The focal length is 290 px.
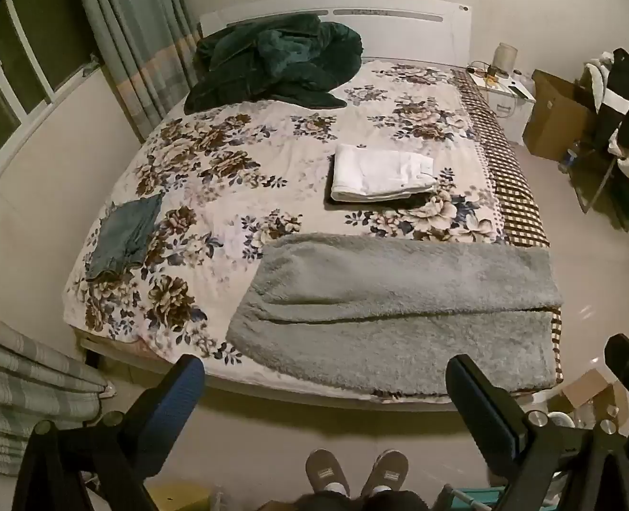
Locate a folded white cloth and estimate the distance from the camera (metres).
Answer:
(380, 178), 0.759 metres

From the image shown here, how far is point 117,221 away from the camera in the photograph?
0.863m

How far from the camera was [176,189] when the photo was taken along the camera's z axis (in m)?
0.932

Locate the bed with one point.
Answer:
(273, 170)

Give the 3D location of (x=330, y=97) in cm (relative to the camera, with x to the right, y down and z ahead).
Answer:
(6.7, -70.0, 111.6)

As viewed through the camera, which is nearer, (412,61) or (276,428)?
(276,428)

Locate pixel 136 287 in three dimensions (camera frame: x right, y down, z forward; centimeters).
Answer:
(-55.0, 9.0, 74.4)

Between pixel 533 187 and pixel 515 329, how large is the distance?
129.3cm

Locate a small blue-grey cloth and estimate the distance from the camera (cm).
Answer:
[129, 237], 80.7 cm

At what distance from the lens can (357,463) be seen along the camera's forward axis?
2.731 ft

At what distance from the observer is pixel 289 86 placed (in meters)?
1.127

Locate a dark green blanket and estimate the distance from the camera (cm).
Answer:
[273, 60], 105.9 cm

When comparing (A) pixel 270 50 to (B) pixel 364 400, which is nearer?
(B) pixel 364 400

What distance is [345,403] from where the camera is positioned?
24.51 inches

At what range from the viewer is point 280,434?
3.012ft

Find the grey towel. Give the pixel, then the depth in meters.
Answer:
(397, 308), 0.645 meters

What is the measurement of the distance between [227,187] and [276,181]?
0.169 m

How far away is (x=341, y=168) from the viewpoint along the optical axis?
78.9cm

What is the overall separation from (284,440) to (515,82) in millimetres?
2348

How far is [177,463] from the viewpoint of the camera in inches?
33.64

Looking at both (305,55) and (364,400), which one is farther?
(305,55)

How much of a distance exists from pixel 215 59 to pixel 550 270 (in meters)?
1.799
